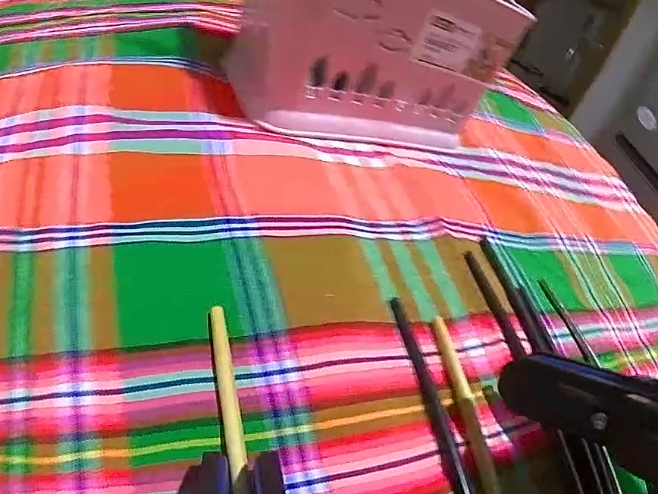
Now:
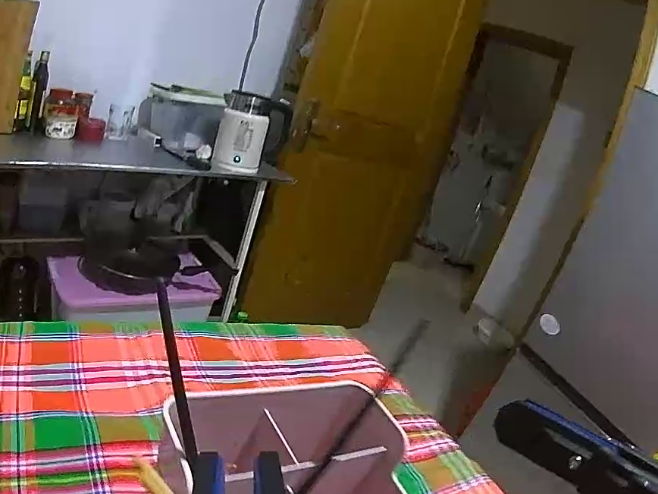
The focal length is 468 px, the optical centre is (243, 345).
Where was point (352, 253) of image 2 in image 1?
hidden
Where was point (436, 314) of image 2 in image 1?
hidden
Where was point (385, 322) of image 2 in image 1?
hidden
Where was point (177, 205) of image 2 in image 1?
out of view
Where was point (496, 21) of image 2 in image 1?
out of view
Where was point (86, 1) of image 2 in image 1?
out of view
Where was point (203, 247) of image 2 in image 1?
hidden
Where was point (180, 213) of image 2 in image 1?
out of view
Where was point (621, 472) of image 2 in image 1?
on the gripper
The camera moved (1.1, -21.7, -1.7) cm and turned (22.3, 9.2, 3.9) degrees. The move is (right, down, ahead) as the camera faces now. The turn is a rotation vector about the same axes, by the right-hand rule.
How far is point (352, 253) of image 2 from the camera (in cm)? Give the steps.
Match in image 1: hidden, so can't triangulate
Depth ≈ 195.2 cm
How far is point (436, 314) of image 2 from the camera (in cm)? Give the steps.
Match in image 1: hidden, so can't triangulate
Depth ≈ 278.8 cm
